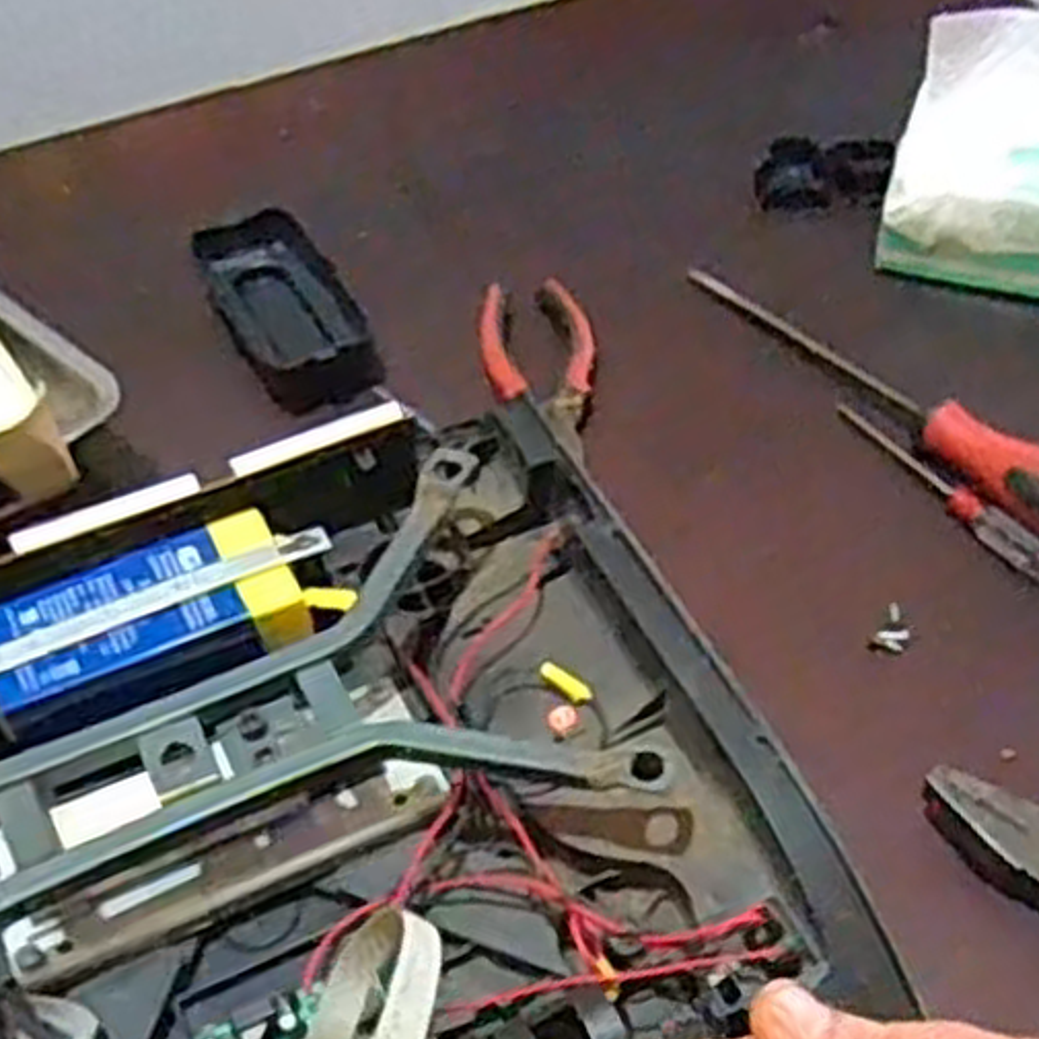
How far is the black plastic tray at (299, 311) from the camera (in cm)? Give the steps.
Opposite edges: (232, 221), (348, 402)
Actual size: about 9.8 cm
Apparent size = sqrt((348 - 232)^2 + (402 - 221)^2) = 215 px
Focal length: about 1390 px
Depth = focal length * actual size / apparent size = 1390 * 9.8 / 215 = 63.4 cm
